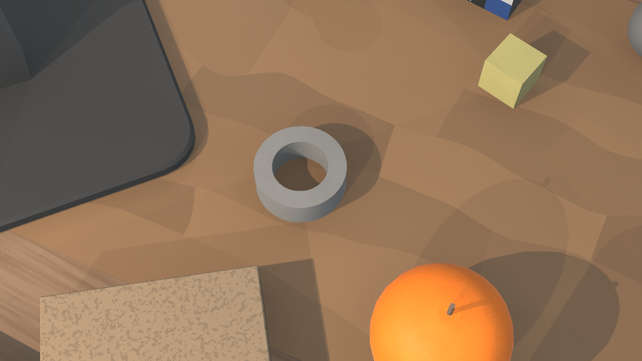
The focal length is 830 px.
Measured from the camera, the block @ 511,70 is 49.3 cm away.
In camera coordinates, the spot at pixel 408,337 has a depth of 38.4 cm.
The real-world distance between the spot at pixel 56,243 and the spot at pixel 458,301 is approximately 23.0 cm.
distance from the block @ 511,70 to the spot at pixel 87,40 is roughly 26.3 cm
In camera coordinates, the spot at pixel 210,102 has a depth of 51.5 cm.
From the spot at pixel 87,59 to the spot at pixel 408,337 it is 27.2 cm.
